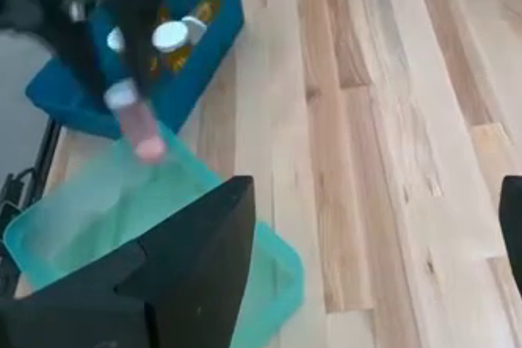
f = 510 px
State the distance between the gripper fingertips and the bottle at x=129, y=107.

about 0.297 metres

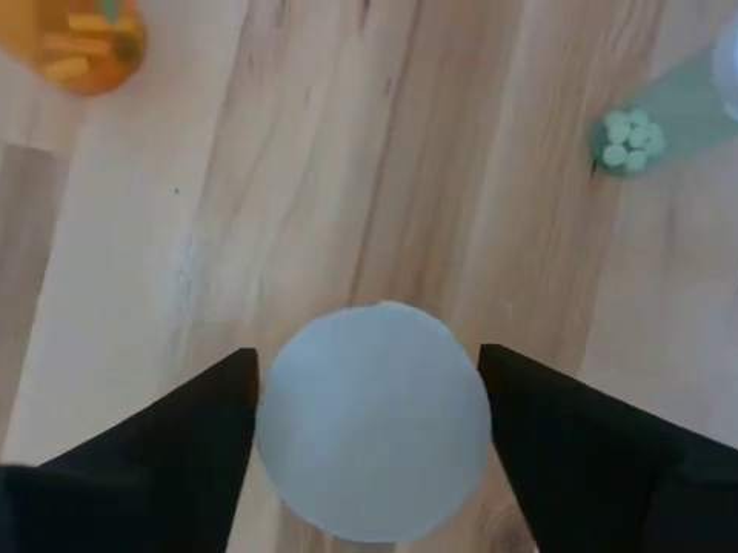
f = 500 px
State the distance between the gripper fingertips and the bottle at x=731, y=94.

about 0.097 metres

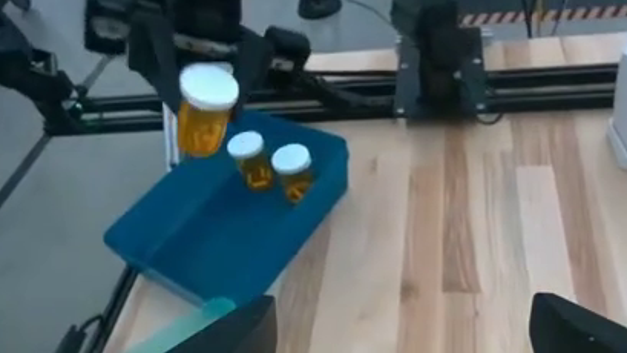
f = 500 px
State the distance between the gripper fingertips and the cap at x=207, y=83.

about 0.338 metres

